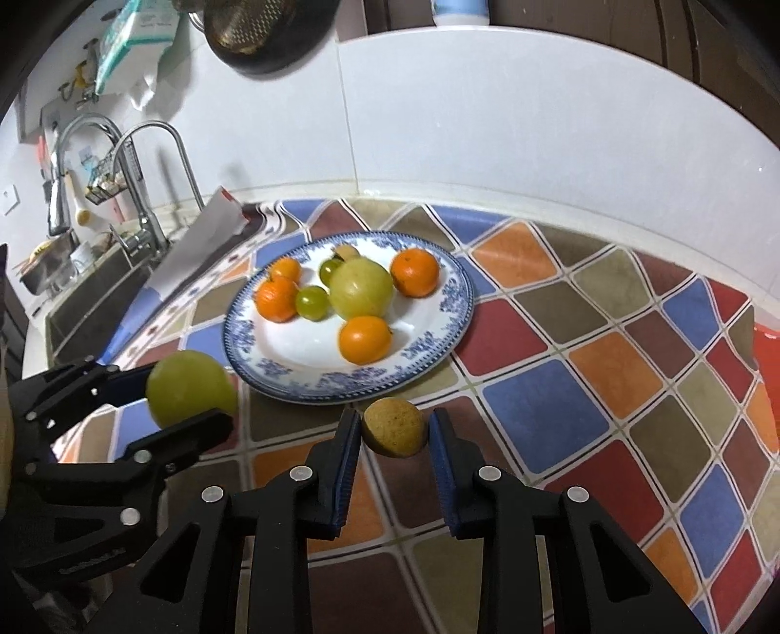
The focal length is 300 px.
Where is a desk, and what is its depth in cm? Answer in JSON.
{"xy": [546, 405], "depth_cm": 17.3}
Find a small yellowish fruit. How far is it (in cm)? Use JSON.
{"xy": [394, 427], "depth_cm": 11.1}
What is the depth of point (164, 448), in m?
0.088
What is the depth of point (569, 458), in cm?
14.5
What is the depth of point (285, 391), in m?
0.185
